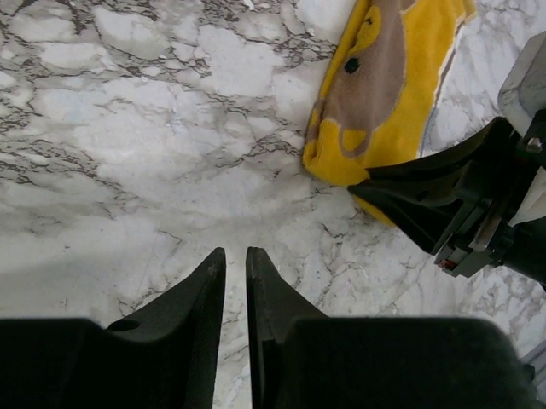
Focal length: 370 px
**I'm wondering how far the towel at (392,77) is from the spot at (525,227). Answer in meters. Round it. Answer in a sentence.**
As the crow flies, the spot at (525,227) to the towel at (392,77) is 0.16 meters.

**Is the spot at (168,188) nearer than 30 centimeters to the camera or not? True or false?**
True

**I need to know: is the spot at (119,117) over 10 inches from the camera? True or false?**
False

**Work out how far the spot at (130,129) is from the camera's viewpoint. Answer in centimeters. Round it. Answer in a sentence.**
From where the picture was taken, the spot at (130,129) is about 20 centimeters away.

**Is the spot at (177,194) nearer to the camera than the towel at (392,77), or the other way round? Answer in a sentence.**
When the towel at (392,77) and the spot at (177,194) are compared by distance to the camera, the closer is the spot at (177,194).

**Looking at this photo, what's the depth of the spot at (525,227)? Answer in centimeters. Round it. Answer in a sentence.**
The camera is separated from the spot at (525,227) by 20 centimeters.

